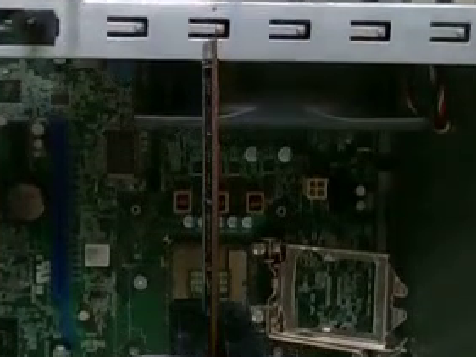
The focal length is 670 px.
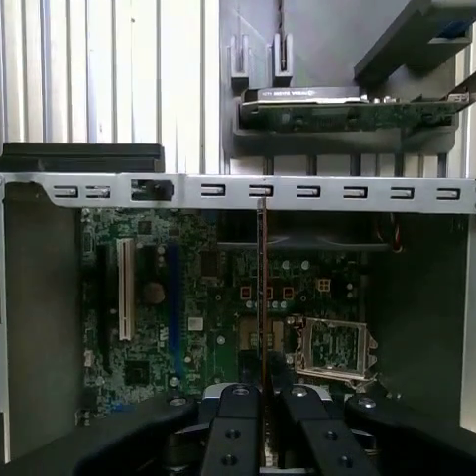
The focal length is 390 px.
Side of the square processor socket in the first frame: right.
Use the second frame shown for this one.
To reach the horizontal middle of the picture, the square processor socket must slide left.
